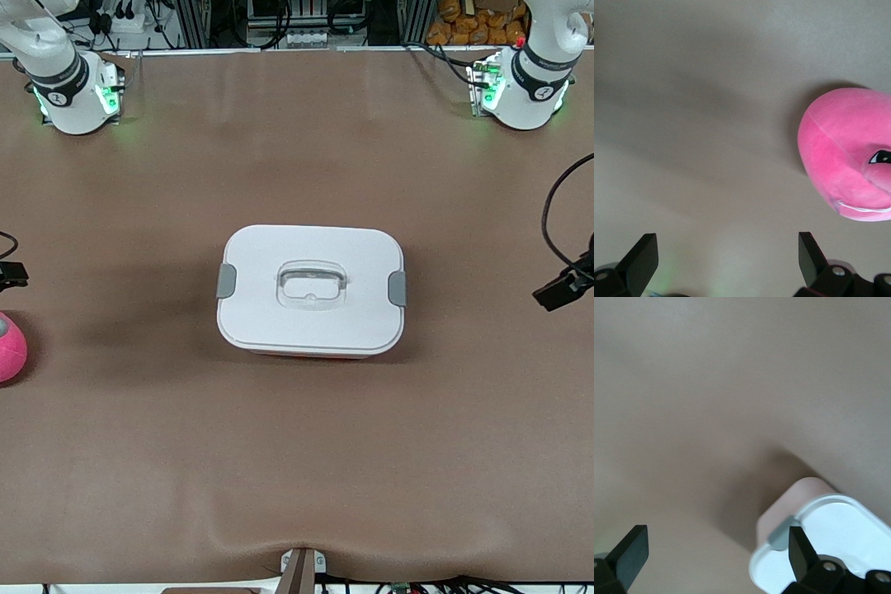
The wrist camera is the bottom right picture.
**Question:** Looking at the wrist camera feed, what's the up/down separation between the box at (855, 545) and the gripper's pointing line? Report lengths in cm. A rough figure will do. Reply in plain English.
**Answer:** Go 13 cm down.

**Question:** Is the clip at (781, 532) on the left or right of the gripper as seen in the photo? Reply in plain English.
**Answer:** Easy: right.

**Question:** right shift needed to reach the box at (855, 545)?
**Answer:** Yes

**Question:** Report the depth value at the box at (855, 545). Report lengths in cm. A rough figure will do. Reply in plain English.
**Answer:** Roughly 41 cm from the viewpoint.

